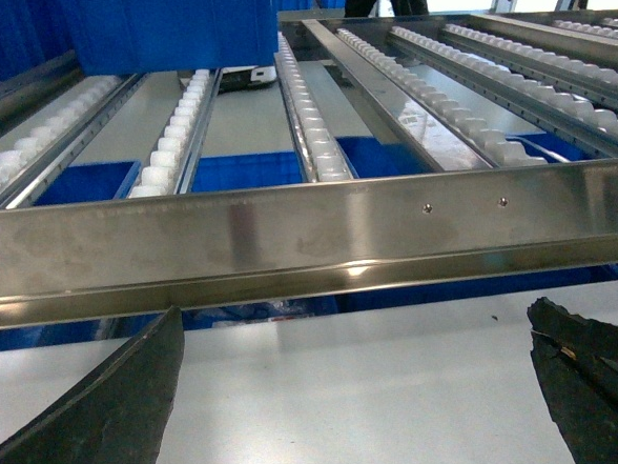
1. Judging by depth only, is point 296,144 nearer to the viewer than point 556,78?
Yes
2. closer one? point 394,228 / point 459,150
Point 394,228
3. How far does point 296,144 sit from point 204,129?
5.4 inches
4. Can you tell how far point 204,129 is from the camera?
19.8 inches
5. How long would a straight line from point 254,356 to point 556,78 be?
26.5 inches
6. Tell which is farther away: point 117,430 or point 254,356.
Point 254,356
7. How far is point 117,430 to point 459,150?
12.6 inches
